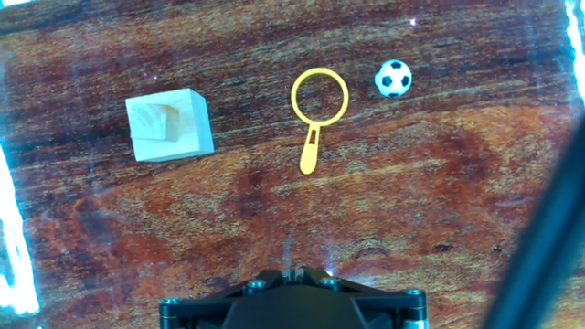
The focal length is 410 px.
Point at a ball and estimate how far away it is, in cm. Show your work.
Pixel: (393, 78)
Opposite edges: (381, 66), (406, 92)
Span in the image = √((406 − 381)² + (92 − 66)²) = 36 px
Real span ≈ 3.4 cm
Depth = focal length × real span ÷ span in the image = 410 × 3.4 ÷ 36 = 38.7 cm
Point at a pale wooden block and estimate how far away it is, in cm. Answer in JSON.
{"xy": [169, 125], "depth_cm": 34.8}
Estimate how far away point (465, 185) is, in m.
0.419
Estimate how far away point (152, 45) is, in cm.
42.7
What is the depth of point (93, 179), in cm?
43.1
